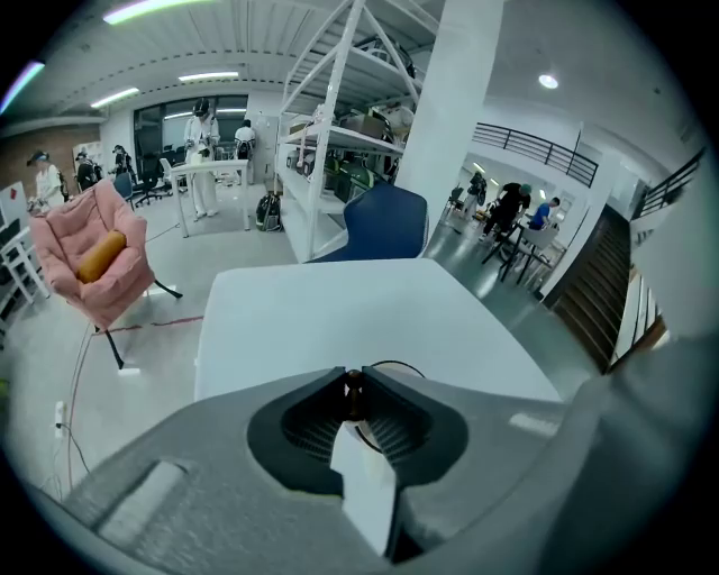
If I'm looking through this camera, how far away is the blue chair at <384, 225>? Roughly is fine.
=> About 0.79 m.
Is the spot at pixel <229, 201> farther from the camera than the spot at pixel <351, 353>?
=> Yes.
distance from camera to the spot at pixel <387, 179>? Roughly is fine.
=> About 1.13 m.
